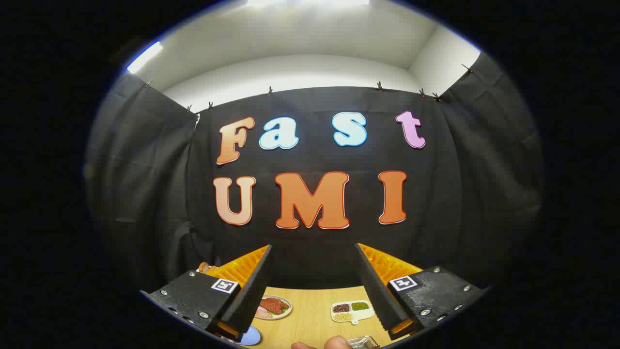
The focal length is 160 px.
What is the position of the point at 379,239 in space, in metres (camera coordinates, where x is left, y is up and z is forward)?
(-0.326, -0.330, 0.687)

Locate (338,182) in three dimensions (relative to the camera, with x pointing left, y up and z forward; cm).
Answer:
(-11.8, -0.9, 75.5)

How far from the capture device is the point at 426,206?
2.225ft

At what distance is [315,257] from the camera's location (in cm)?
70.9

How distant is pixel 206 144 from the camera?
0.92 m

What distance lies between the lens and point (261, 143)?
859mm

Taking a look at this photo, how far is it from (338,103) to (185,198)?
4.066 ft

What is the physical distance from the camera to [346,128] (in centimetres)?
80.7

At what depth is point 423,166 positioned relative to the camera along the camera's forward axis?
712 mm

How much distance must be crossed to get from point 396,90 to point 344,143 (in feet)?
2.15

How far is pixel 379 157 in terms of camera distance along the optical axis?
2.476ft

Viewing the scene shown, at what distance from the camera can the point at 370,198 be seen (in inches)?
28.62

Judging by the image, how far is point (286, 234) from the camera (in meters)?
0.75

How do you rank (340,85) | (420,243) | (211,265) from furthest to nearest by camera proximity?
(340,85) > (211,265) > (420,243)

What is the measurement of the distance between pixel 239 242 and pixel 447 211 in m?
1.21

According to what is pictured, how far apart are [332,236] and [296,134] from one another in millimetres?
637

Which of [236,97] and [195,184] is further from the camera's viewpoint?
[236,97]

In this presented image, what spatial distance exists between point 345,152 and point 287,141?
0.32 m

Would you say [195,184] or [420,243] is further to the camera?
[195,184]

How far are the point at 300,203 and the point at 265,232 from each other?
26.8 centimetres

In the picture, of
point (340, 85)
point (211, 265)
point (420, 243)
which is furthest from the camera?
point (340, 85)

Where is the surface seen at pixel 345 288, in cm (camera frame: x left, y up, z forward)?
(-15.0, -59.1, 58.1)
